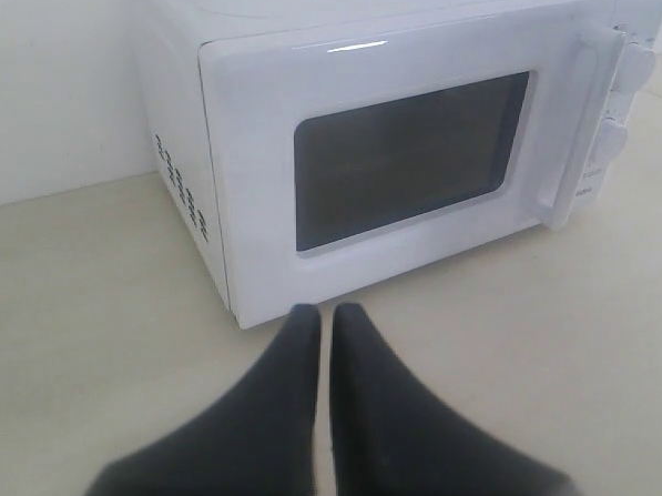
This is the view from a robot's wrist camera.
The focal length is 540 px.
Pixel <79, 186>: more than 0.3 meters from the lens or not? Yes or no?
yes
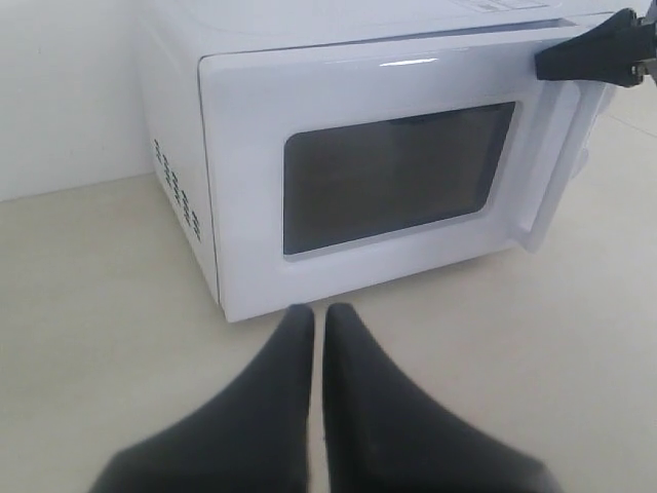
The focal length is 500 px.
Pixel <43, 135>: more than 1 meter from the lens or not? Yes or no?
no
